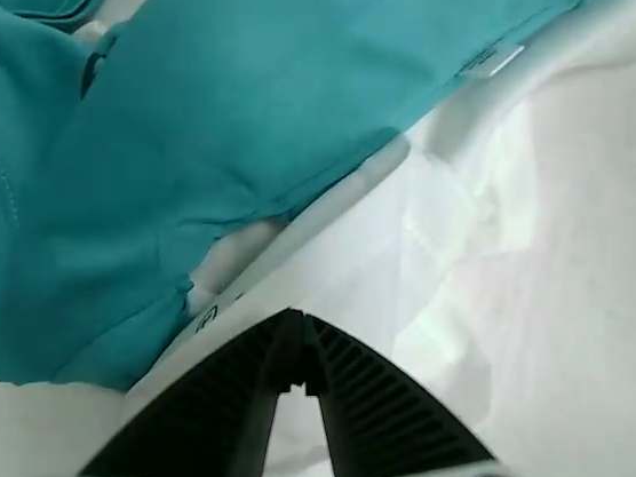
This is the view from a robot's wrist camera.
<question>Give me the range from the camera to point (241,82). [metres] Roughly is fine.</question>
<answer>Maybe 0.15 metres.</answer>
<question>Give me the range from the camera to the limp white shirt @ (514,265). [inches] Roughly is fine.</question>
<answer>The limp white shirt @ (514,265) sits about 7 inches away.</answer>
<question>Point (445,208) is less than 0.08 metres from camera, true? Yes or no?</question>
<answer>No.</answer>
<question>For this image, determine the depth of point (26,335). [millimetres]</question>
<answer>I'd say 175 millimetres.</answer>
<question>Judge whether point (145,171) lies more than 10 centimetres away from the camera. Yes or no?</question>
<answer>Yes.</answer>
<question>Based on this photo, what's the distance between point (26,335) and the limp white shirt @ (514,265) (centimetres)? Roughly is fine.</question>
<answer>Around 17 centimetres.</answer>
